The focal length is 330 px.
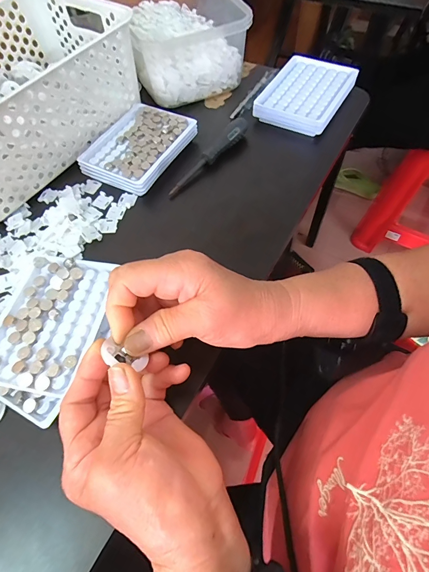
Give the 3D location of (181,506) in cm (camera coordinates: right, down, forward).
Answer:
(-1.9, 12.3, 18.3)

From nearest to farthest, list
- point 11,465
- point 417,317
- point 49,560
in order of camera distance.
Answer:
point 49,560
point 11,465
point 417,317

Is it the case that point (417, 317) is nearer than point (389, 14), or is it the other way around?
point (417, 317)

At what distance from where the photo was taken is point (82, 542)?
0.231m

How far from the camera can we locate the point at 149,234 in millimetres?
371

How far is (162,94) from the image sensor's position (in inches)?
18.04

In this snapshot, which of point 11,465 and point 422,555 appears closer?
point 422,555

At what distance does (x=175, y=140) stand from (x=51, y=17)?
27.6cm

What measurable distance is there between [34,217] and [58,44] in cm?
30.1

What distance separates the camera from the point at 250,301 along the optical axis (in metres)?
0.223

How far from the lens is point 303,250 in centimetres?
120.2

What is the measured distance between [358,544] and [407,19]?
0.847 m

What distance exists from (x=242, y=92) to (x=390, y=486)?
51.2 cm

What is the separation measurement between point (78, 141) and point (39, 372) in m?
0.294

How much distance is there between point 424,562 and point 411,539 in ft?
0.034

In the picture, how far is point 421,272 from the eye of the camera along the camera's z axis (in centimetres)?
28.4

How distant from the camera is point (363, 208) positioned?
4.473 feet

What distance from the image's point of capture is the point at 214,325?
0.702 feet

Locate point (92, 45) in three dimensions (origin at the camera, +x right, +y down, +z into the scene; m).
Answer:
(-0.135, -0.266, 0.363)

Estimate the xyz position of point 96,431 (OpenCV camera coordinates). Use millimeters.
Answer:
(-77, 95, 213)

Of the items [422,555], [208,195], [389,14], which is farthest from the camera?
[389,14]

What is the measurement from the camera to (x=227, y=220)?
374 millimetres

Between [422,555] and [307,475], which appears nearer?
[422,555]
